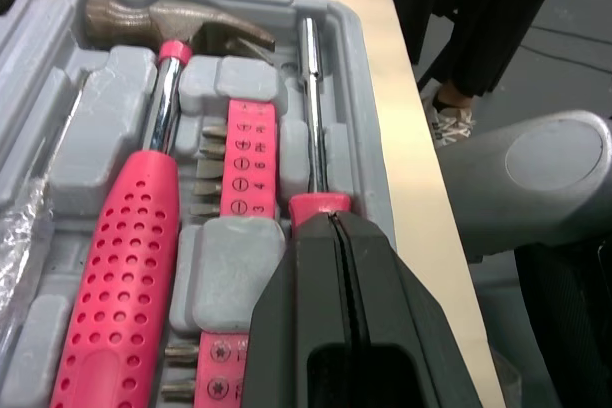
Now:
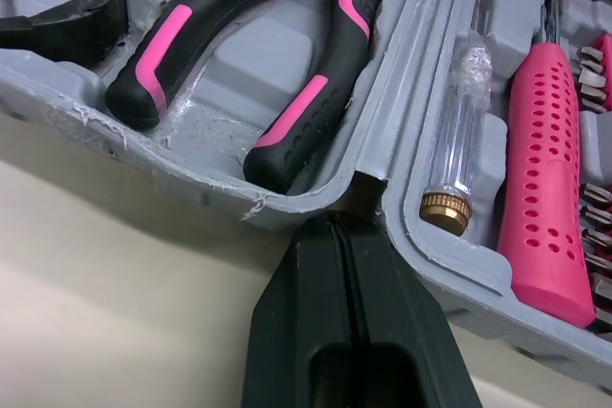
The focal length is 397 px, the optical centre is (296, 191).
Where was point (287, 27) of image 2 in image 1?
out of view
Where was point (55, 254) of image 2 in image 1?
out of view
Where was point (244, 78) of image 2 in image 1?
out of view
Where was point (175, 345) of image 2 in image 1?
out of view
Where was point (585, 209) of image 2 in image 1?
[158, 391]
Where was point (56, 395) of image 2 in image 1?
out of view
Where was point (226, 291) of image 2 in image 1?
out of view
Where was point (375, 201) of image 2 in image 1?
out of view
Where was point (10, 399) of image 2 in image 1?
out of view
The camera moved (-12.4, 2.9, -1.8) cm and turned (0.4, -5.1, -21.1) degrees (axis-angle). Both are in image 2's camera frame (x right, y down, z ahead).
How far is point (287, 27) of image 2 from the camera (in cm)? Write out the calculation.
Match in image 1: out of view, so can't triangulate
Estimated depth: about 12.6 cm
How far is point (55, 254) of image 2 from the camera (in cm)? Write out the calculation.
Match in image 1: out of view, so can't triangulate
Estimated depth: about 9.7 cm
